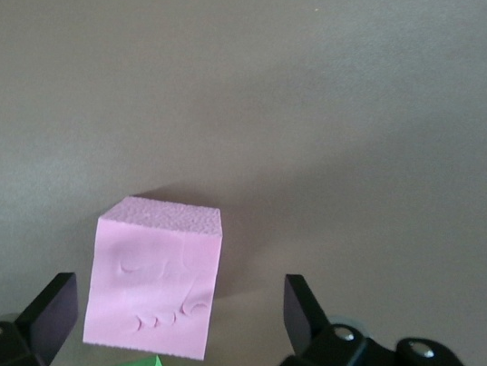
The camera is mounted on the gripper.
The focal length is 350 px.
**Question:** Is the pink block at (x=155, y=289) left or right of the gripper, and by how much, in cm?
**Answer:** 1.2 cm left.

